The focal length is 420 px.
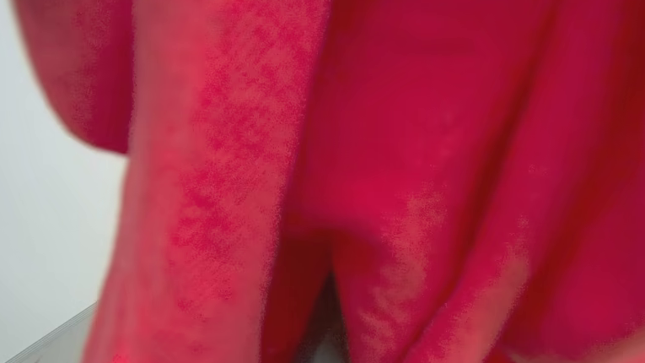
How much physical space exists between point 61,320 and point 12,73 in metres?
0.39

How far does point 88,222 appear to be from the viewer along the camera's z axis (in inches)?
27.88

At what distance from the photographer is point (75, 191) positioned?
2.231ft

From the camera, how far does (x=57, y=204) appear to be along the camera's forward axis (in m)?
0.66

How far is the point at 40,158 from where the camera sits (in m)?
0.63

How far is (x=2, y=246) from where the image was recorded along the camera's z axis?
0.61 metres

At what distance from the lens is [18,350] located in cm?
65.4

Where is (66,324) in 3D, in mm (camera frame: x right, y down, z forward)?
(-421, 237, 709)

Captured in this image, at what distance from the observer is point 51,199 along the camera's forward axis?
2.138 feet

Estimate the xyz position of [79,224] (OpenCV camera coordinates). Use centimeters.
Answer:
(-38.7, 7.1, 69.8)

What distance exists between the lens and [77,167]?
0.68 m

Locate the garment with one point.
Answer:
(417, 105)

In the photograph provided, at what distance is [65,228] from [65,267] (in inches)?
2.56
